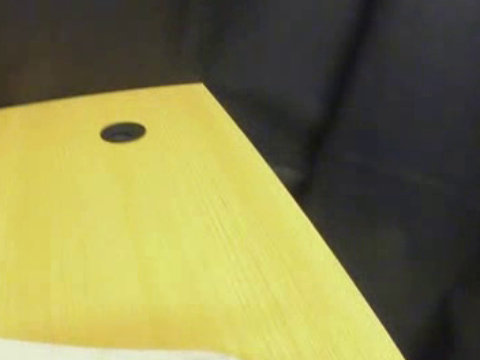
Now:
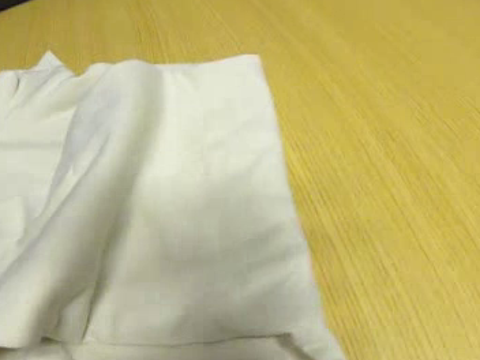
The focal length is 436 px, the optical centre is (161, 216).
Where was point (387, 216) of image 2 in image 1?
out of view
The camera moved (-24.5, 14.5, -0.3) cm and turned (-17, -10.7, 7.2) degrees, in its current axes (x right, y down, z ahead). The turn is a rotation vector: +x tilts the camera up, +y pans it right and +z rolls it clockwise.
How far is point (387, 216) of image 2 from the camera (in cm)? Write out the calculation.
In image 1: out of view, so can't triangulate
Depth ≈ 24.1 cm
